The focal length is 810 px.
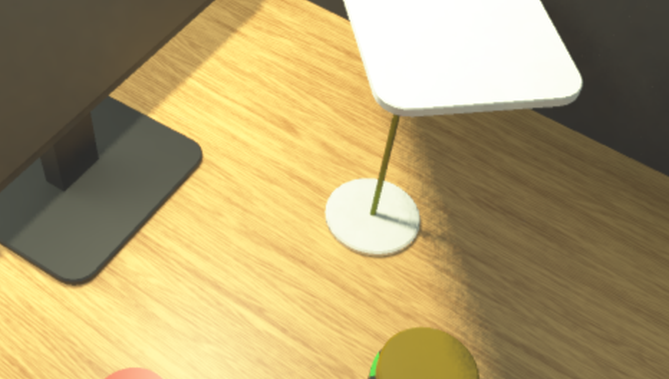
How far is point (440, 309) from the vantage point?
0.80 meters

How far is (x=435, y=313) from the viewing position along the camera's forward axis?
2.602 ft

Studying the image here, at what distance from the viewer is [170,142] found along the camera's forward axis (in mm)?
880

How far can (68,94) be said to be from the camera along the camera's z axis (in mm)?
734

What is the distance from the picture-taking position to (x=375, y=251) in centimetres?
82.2

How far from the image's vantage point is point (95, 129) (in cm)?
88.1

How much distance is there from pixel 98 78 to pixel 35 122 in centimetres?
8.6

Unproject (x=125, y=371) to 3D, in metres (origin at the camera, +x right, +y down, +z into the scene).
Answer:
(-0.183, 0.159, 0.697)

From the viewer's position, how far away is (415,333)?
1.993 ft

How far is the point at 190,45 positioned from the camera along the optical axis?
99.8 cm

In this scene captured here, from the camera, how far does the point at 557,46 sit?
22.72 inches

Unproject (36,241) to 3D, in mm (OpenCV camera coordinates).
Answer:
(-294, 52, 780)

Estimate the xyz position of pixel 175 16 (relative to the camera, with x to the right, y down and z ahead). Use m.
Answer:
(-0.167, -0.182, 0.845)
